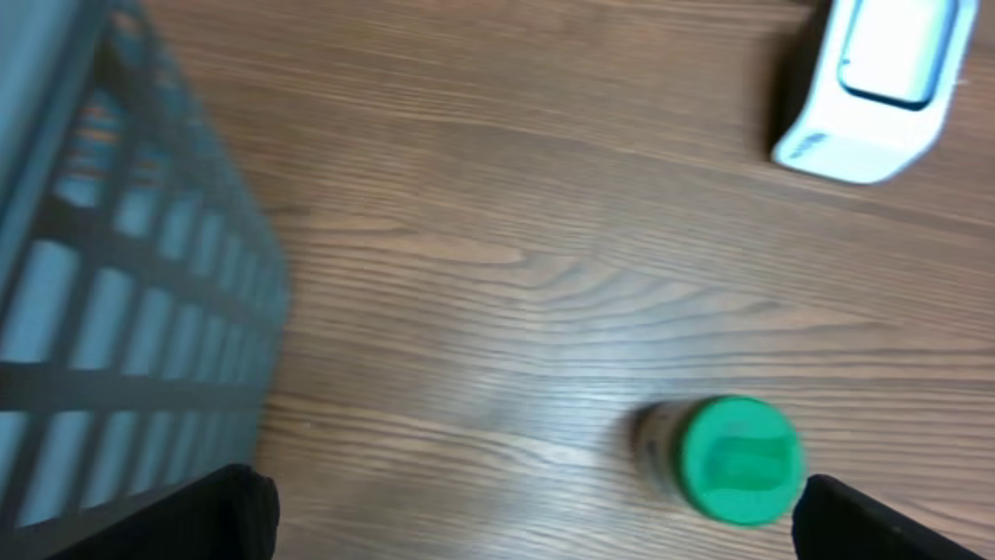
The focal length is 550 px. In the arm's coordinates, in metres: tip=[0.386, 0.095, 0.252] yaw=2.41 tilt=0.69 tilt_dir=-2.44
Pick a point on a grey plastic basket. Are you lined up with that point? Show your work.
Grey plastic basket: at (139, 294)
Where the gripper would land if lowered vertically: (478, 448)
Gap right in the picture ≈ -0.102 m
Gap up in the picture ≈ 0.047 m
Picture right, in the arm's axes = (cos(yaw), sin(yaw)) = (cos(2.41), sin(2.41)) = (-0.744, 0.668)
Picture up, in the arm's axes = (-sin(yaw), cos(yaw)) = (-0.668, -0.744)
Move = gap right * picture right + gap up * picture up = -0.102 * (-0.744, 0.668) + 0.047 * (-0.668, -0.744) = (0.044, -0.103) m
New position = tip + move = (0.386, 0.095) + (0.044, -0.103) = (0.430, -0.008) m
Length of the move = sqrt(0.044^2 + (-0.103)^2) = 0.112 m
Lined up (within 0.02 m)? 0.112 >= 0.02, so no
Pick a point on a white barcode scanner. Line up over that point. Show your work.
White barcode scanner: at (872, 68)
Where the gripper would land if lowered vertically: (478, 448)
Gap right in the picture ≈ 0.246 m
Gap up in the picture ≈ 0.244 m
Picture right, in the arm's axes = (cos(yaw), sin(yaw)) = (cos(2.41), sin(2.41)) = (-0.744, 0.668)
Picture up, in the arm's axes = (-sin(yaw), cos(yaw)) = (-0.668, -0.744)
Move = gap right * picture right + gap up * picture up = 0.246 * (-0.744, 0.668) + 0.244 * (-0.668, -0.744) = (-0.346, -0.017) m
New position = tip + move = (0.386, 0.095) + (-0.346, -0.017) = (0.040, 0.078) m
Length of the move = sqrt((-0.346)^2 + (-0.017)^2) = 0.346 m
Lined up before the move (within 0.02 m)? 0.346 >= 0.02, so no
